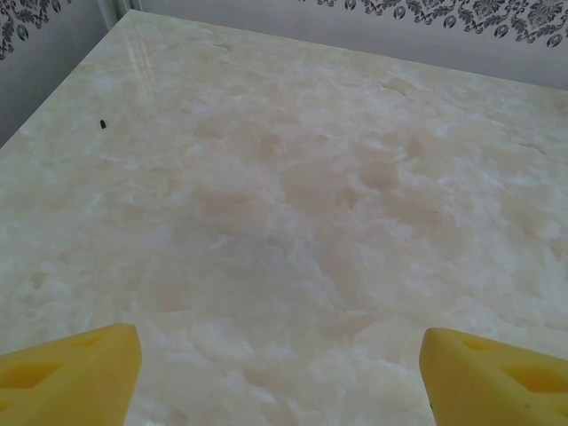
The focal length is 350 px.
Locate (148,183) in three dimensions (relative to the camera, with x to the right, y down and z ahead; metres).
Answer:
(-0.116, -0.029, 0.312)

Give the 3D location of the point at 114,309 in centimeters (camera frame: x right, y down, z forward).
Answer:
(-11.8, 6.7, 25.0)

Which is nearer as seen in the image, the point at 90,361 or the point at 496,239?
the point at 90,361

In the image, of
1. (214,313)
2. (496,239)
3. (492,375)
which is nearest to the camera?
(492,375)

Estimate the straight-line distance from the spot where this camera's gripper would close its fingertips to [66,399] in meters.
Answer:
0.050

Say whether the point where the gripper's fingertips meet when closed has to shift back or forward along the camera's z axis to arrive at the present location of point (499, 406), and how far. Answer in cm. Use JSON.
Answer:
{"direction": "back", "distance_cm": 3.1}

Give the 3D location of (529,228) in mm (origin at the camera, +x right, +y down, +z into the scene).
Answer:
(222, 11, 306)

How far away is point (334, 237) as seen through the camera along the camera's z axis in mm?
291

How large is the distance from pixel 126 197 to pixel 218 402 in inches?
7.23

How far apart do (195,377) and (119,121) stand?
26.1cm

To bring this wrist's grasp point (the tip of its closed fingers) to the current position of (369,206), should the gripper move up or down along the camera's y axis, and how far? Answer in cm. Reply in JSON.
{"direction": "up", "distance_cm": 4.3}

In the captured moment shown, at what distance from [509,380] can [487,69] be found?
0.492m

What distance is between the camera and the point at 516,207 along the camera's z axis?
1.044 feet

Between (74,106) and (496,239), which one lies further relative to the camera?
(74,106)

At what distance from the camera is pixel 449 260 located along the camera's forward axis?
0.935 feet

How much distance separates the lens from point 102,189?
0.306 metres

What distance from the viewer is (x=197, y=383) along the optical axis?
227 millimetres

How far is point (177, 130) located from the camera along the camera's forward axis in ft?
1.146

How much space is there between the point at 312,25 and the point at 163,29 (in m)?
0.193

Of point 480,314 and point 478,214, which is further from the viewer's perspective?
point 478,214

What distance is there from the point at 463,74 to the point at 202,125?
0.324 metres

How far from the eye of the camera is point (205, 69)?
0.406m

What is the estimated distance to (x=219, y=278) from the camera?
0.876 ft

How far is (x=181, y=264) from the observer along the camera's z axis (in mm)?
271

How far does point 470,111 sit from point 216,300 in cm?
34.3

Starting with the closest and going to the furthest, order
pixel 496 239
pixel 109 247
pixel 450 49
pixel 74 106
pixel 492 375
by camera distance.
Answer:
pixel 492 375 → pixel 109 247 → pixel 496 239 → pixel 74 106 → pixel 450 49

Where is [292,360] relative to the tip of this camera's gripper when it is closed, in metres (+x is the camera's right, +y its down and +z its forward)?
(0.009, 0.064, 0.143)
